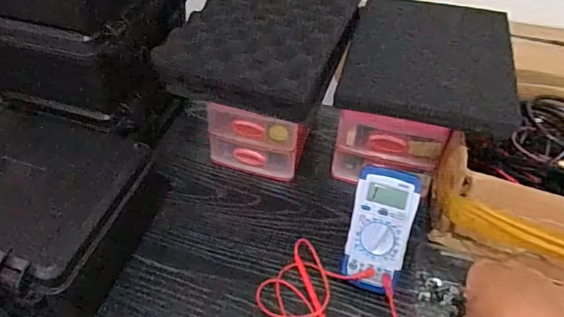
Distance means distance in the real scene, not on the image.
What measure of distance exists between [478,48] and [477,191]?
25.1 cm

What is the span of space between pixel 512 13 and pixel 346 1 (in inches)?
38.25

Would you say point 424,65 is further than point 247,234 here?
Yes

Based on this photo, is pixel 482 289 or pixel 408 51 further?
pixel 408 51

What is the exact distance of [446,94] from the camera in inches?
28.34

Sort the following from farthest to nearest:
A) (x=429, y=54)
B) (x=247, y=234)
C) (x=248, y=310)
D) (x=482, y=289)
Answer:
(x=429, y=54) → (x=247, y=234) → (x=248, y=310) → (x=482, y=289)

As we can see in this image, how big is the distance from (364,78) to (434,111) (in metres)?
0.112

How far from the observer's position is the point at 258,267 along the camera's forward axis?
605mm

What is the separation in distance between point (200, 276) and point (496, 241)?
35.0 centimetres

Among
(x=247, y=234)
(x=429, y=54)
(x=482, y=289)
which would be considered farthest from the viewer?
(x=429, y=54)

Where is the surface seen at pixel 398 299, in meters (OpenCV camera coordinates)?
(0.125, 0.157, 0.562)

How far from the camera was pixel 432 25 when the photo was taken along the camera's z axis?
0.702 metres

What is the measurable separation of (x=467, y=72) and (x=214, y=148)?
38.5 centimetres

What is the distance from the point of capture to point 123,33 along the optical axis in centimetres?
55.8

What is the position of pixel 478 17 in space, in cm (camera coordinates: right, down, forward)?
(27.3, -20.2, 68.3)

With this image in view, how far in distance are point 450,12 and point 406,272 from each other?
1.229 ft

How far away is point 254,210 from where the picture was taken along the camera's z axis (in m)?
0.656

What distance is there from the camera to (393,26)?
71.3 centimetres

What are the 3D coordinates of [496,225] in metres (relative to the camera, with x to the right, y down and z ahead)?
(0.234, 0.071, 0.567)

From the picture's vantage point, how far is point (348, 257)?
569 millimetres

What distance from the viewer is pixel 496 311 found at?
426 mm

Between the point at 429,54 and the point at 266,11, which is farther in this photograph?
the point at 429,54

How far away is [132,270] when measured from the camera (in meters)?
0.567
